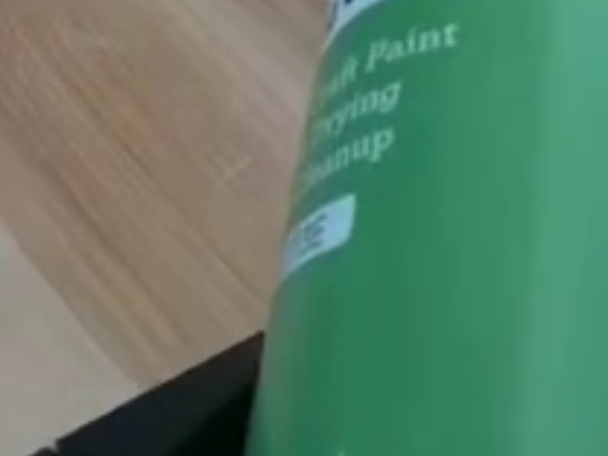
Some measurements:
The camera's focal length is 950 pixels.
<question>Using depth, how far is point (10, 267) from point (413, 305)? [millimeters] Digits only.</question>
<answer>81</answer>
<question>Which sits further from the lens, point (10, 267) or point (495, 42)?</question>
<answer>point (10, 267)</answer>
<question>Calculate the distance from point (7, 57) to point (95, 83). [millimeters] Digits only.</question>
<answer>16</answer>
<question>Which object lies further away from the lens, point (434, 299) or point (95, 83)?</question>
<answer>point (95, 83)</answer>
